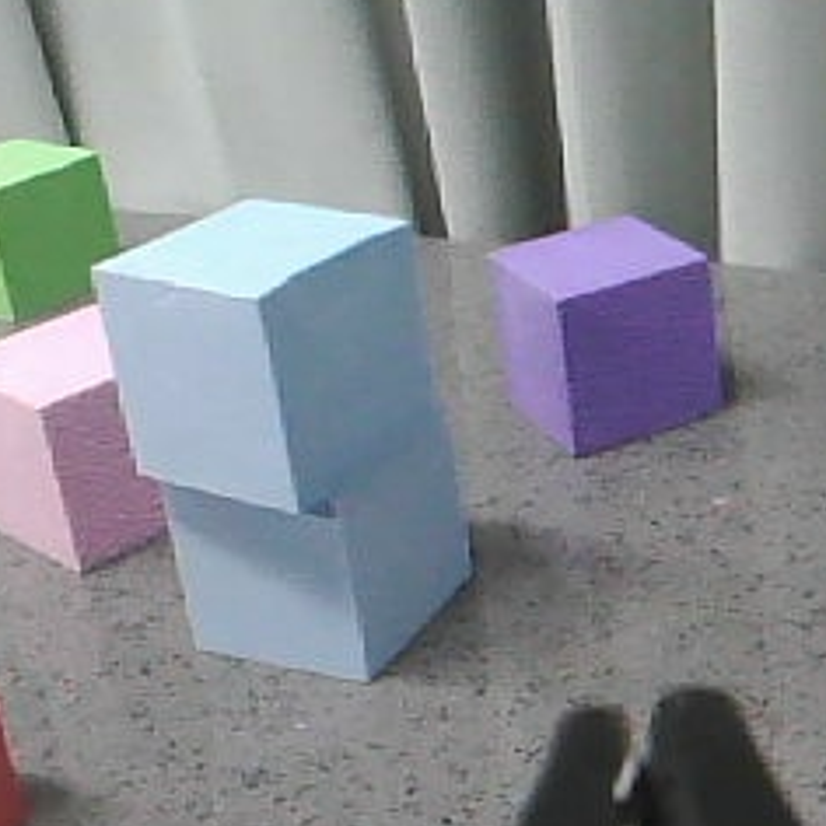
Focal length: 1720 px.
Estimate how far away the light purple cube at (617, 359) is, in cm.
62.2
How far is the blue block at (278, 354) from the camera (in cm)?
45.9
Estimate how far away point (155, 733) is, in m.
0.469
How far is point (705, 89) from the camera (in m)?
0.774
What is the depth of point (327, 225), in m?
0.467
